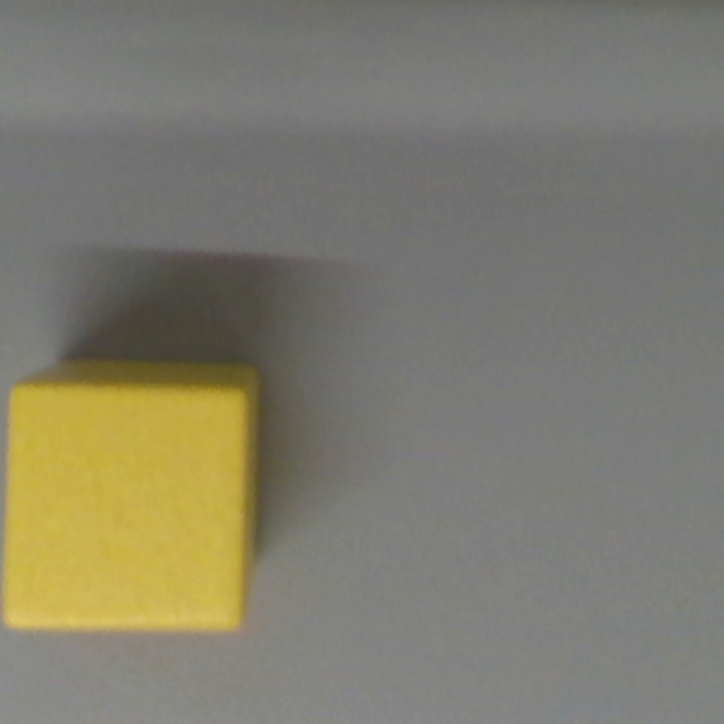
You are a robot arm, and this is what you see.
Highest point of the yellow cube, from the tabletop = 48 mm
